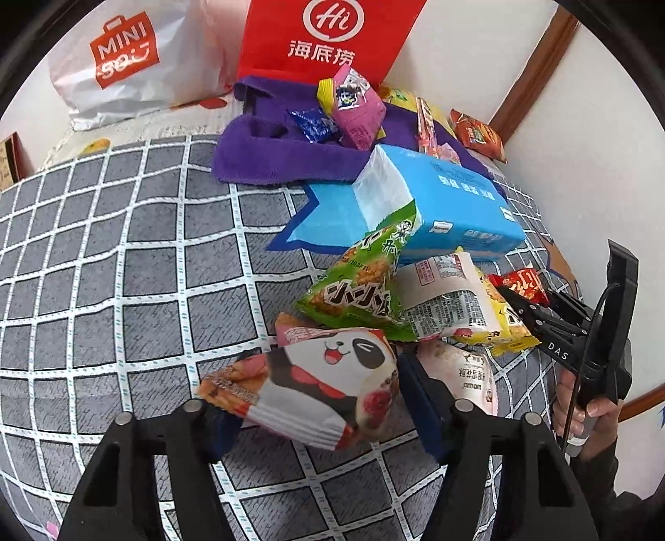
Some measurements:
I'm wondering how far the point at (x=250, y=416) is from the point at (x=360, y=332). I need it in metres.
My estimate is 0.053 m.
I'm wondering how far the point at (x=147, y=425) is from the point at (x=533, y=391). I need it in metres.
My estimate is 0.288 m.
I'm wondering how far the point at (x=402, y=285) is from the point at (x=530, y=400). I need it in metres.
My estimate is 0.180 m.
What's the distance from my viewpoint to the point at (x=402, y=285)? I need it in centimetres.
16.6 cm, roughly.
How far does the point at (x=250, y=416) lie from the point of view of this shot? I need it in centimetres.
It's 7.1 cm away.
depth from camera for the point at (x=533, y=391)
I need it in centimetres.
Estimated at 17.4 cm.
